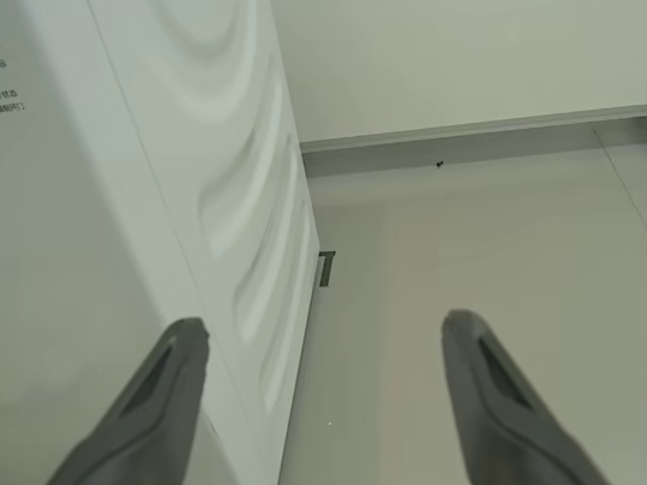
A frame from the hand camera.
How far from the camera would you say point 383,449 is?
Point 383,449 sits about 23.5 inches away.
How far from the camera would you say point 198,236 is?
Point 198,236 sits about 16.5 inches away.
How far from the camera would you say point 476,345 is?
Point 476,345 sits about 3.8 inches away.
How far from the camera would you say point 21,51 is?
Point 21,51 sits about 10.4 inches away.
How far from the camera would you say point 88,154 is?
Point 88,154 sits about 11.7 inches away.
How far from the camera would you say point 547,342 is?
Point 547,342 sits about 26.6 inches away.
